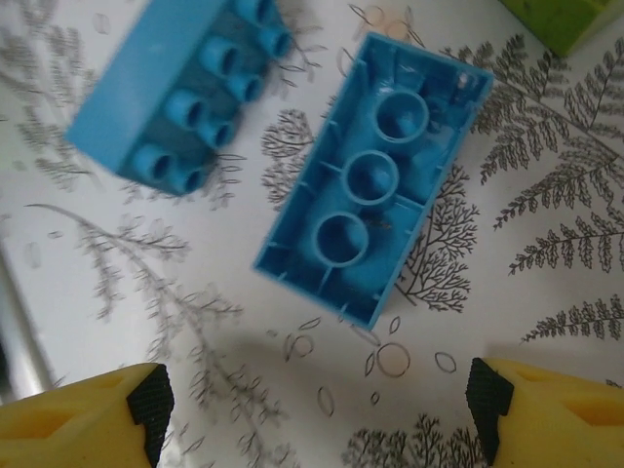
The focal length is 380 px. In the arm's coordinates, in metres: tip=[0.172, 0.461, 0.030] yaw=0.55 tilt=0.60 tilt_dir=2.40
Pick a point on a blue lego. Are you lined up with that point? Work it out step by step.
Blue lego: at (347, 226)
Spot straight below the gripper: (329, 365)
Gap right in the image ~ 0.009 m
Gap up in the image ~ 0.037 m
Image right, in the arm's axes = (cos(yaw), sin(yaw)) = (cos(0.55), sin(0.55)) = (0.853, 0.523)
Image up, in the arm's axes = (-sin(yaw), cos(yaw)) = (-0.523, 0.853)
Move = gap right * image right + gap up * image up = 0.009 * (0.853, 0.523) + 0.037 * (-0.523, 0.853) = (-0.012, 0.036) m
New position = tip + move = (0.172, 0.461) + (-0.012, 0.036) = (0.160, 0.497) m
Distance to move = sqrt((-0.012)**2 + 0.036**2) = 0.038 m
Lined up (within 0.02 m)? 0.038 >= 0.02, so no
